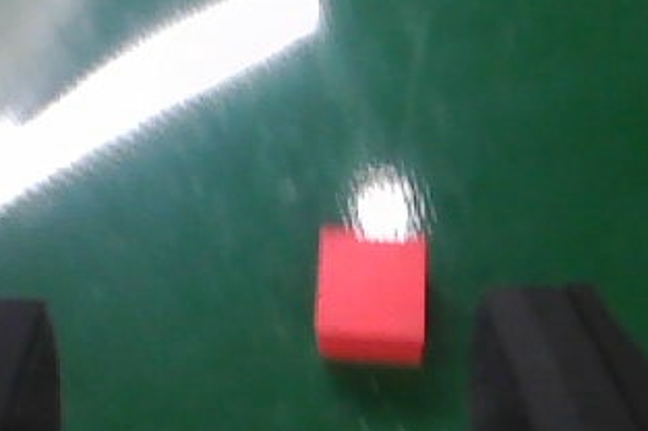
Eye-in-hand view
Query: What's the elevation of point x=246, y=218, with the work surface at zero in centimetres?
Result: 0.0 centimeters
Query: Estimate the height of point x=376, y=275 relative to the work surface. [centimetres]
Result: 3.3 centimeters
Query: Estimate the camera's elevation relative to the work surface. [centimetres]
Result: 35.7 centimeters
